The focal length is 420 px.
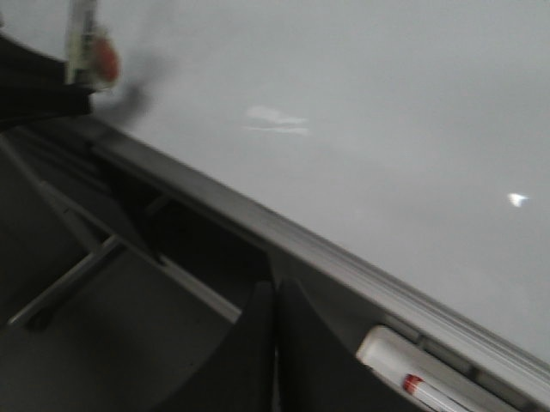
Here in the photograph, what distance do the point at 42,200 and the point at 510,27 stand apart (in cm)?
114.7

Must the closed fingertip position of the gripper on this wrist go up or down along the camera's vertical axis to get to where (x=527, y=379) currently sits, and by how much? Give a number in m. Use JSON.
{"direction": "down", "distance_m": 0.055}

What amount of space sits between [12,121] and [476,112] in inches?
11.29

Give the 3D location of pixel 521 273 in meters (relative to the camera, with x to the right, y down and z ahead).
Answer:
(0.114, 0.036, 0.200)

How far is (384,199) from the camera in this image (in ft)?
0.761

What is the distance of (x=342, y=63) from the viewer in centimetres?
24.1

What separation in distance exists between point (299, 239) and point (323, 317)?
0.179 meters

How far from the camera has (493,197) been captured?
204 millimetres

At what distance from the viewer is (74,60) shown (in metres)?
0.287

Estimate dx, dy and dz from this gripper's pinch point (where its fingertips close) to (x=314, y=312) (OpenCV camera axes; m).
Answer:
(0.007, -0.007, -0.025)

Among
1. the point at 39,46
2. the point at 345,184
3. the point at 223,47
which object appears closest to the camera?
the point at 345,184

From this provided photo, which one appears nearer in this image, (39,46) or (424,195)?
(424,195)

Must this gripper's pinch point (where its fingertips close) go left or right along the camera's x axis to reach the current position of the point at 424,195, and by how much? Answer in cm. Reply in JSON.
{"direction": "right", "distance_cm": 7.6}

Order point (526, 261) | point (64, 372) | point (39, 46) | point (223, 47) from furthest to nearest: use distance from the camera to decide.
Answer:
point (64, 372) → point (39, 46) → point (223, 47) → point (526, 261)

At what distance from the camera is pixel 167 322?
1222 mm

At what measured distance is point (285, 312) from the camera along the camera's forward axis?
3.68 inches

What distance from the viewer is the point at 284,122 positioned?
0.263 metres

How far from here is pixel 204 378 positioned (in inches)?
2.76

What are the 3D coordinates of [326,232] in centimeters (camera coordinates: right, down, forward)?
(2.9, 2.1, 25.2)

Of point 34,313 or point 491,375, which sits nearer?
point 491,375

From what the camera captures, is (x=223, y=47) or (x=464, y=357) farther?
(x=223, y=47)

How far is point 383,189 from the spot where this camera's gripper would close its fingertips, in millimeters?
133

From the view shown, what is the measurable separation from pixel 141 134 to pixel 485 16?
0.248 meters

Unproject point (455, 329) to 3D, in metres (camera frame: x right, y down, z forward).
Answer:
(0.091, 0.068, 0.217)

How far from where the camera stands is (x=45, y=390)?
1132 millimetres

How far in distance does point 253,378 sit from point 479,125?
0.182 metres

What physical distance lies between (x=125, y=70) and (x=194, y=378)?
31.7 centimetres
